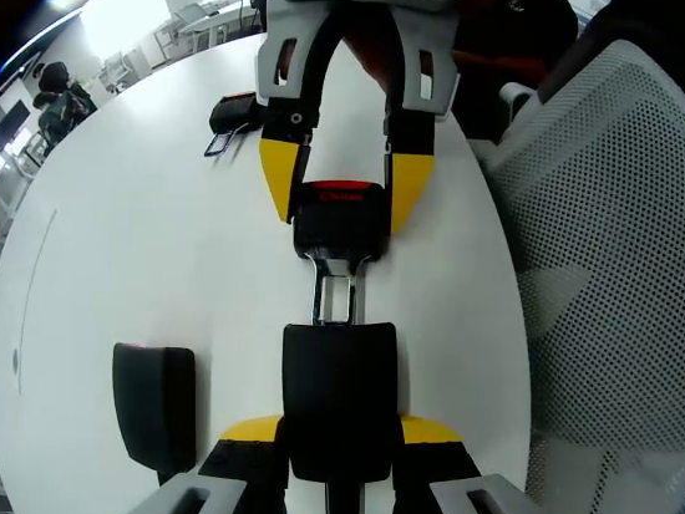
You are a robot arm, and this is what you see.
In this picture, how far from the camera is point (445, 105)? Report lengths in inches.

~4.3 inches

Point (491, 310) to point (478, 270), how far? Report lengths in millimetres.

~26 millimetres

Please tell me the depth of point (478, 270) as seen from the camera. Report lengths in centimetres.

~15.0 centimetres

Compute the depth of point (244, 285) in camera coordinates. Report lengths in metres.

~0.150 metres

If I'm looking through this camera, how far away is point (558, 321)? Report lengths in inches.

~5.1 inches

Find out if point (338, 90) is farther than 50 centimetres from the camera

No

